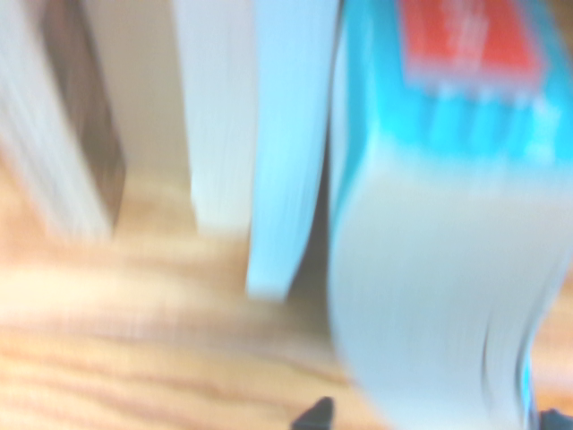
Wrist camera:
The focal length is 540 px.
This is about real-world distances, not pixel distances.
> What is the Euclidean distance between pixel (113, 239) and pixel (108, 348)?
About 35.2cm.
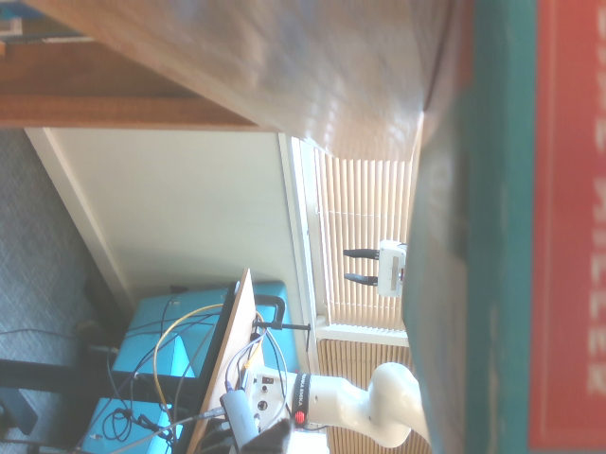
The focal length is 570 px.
> What is the Euclidean distance between pixel (291, 174) and pixel (68, 373)?
About 86.1cm.
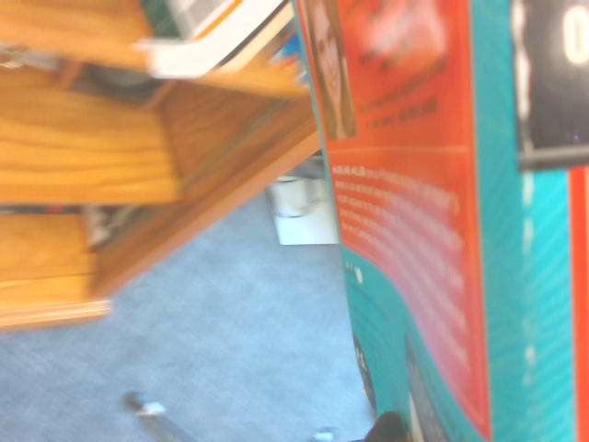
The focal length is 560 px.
> What is the Euclidean distance between pixel (116, 112) and pixel (70, 395)?
About 63.0cm.
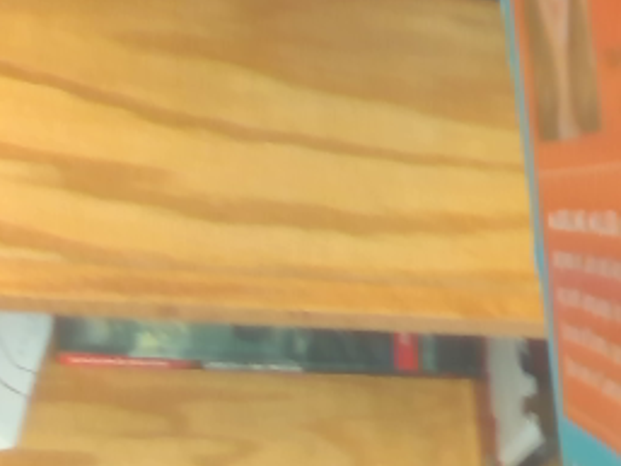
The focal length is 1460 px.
> What is the Euclidean distance between pixel (269, 49) and pixel (105, 336)?
About 37.4cm.
